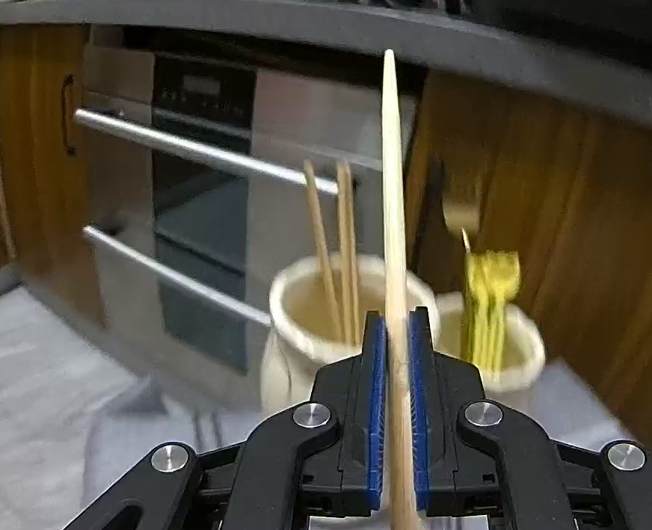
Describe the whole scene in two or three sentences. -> A black gripper with blue pads holds a thin, pale wooden stick upright in the middle of the view. Behind it are two cream containers, one with more wooden sticks and the other with yellow forks and a metallic-looking fork. The background shows brown wood-look cabinets, a silver appliance with two bar handles and a dark grey countertop edge.
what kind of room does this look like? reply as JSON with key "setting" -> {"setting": "kitchen"}
Are the camera and the single wooden chopstick at (x=396, y=243) separated by more than 30 centimetres? Write 1 for yes and 0 for no. -> 0
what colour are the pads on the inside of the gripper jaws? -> The pads are blue.
In this picture, how far from the camera is the spot at (x=133, y=205)? Use a full sentence. -> The z-distance from the camera to the spot at (x=133, y=205) is 72 centimetres.
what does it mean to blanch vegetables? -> Boil briefly, then chill in ice water.
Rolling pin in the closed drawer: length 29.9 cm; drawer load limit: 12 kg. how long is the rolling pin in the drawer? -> The rolling pin is 29.9 cm long.
